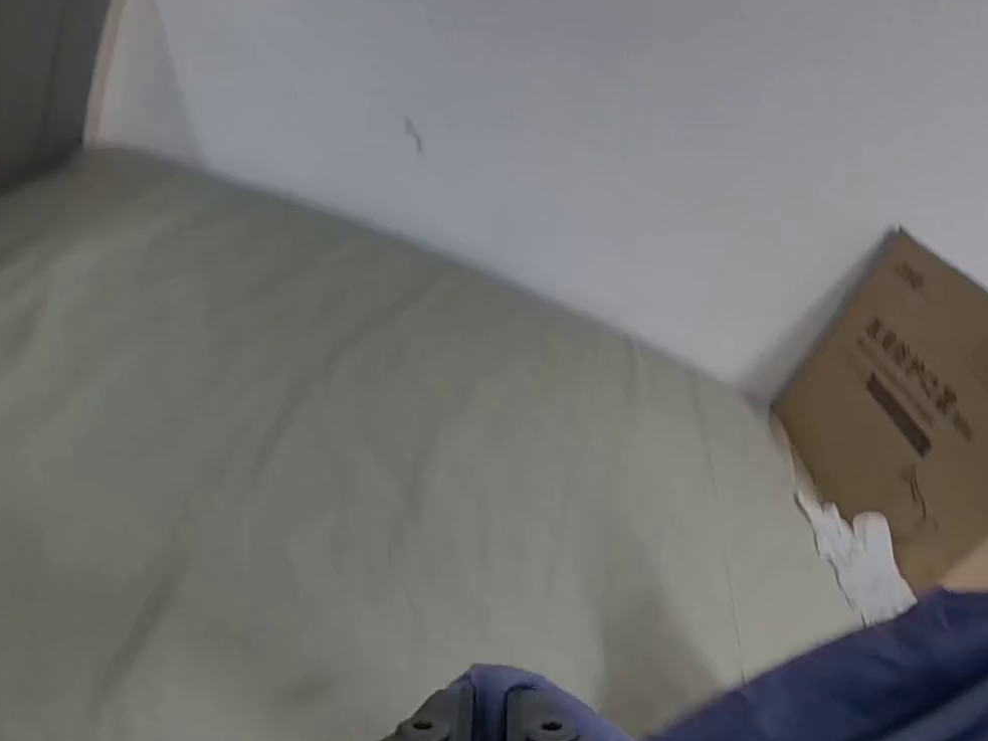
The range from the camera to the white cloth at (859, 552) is 76 centimeters.
